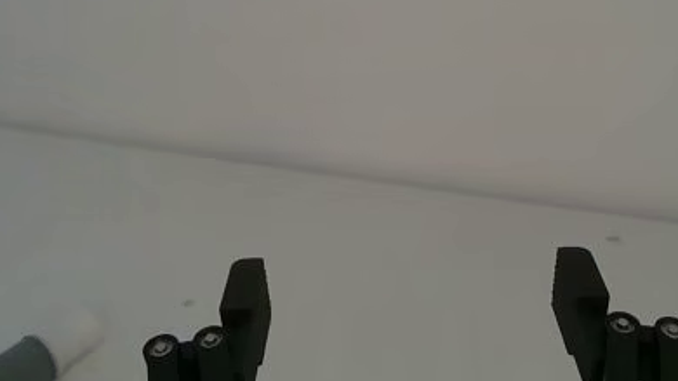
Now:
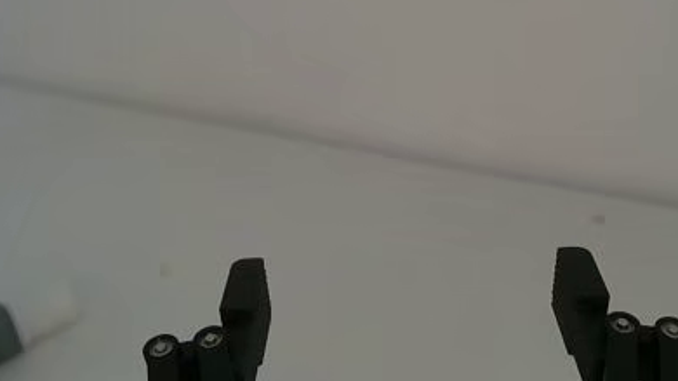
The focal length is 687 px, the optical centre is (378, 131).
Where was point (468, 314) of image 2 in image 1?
[481, 330]
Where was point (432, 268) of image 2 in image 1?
[444, 288]
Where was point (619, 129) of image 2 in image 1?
[620, 147]
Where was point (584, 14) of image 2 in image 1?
[579, 38]
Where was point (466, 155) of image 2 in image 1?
[474, 180]
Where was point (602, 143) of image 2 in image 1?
[604, 162]
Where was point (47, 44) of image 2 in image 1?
[67, 92]
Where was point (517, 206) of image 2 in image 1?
[524, 226]
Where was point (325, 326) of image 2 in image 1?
[344, 346]
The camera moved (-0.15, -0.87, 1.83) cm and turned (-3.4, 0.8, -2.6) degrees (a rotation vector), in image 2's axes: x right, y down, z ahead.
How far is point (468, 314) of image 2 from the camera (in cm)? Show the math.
In image 1: (481, 330)
Lens distortion: small
Without the rotation = (481, 330) rotated by (3.4, -0.8, 2.6) degrees = (462, 290)
Parallax in y = 290 - 314 = -24 px
Pixels from centre = 290 - 131 = 159 px
Depth = (focal length * move down - pixels from centre * move ahead) / parallax = (687 * (-0.87) - 159 * 1.83) / (-24) = (-597.69 - 290.97) / (-24) = -888.66 / (-24) = 37.0 cm
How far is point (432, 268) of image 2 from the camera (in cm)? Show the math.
In image 1: (444, 288)
Lens distortion: small
Without the rotation = (444, 288) rotated by (3.4, -0.8, 2.6) degrees = (427, 248)
Parallax in y = 248 - 268 = -20 px
Pixels from centre = 248 - 131 = 117 px
Depth = (focal length * move down - pixels from centre * move ahead) / parallax = (687 * (-0.87) - 117 * 1.83) / (-20) = (-597.69 - 214.11) / (-20) = -811.8 / (-20) = 40.6 cm
